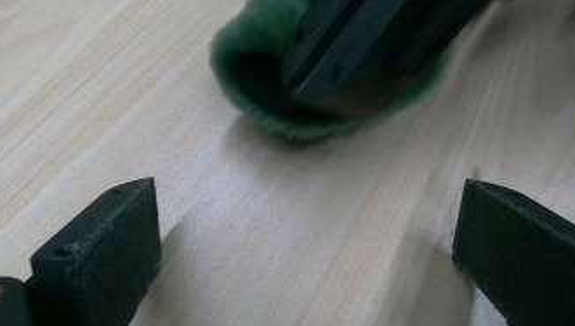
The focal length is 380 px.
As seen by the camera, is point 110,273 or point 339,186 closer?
point 110,273

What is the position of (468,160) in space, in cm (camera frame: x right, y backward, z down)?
(5.6, -11.9, -0.1)

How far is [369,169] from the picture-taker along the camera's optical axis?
4.60 inches

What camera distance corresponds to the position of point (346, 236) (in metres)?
0.106

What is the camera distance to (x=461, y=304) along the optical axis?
98 mm

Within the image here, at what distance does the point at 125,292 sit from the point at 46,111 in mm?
85

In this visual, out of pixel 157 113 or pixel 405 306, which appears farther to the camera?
pixel 157 113

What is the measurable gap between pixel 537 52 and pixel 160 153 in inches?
5.53

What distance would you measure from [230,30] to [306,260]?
65mm

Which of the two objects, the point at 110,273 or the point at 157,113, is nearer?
the point at 110,273

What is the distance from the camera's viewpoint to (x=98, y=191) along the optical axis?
11.0cm

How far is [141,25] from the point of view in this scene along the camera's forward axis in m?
0.146

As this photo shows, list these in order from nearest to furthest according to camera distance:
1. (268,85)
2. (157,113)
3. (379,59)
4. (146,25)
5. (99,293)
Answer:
(99,293) < (379,59) < (268,85) < (157,113) < (146,25)

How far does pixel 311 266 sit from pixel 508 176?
0.067m

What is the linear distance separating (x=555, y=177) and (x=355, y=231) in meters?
0.065

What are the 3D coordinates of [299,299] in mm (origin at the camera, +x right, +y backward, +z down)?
(3, -97, 35)

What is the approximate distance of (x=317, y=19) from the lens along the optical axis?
0.088m

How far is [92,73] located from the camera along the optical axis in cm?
13.3

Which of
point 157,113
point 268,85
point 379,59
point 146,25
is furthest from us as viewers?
point 146,25

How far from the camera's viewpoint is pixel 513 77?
0.451 feet

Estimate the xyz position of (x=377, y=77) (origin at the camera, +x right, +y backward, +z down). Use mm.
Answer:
(20, -83, -19)

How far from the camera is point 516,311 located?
75mm

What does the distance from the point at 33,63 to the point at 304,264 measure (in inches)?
4.76
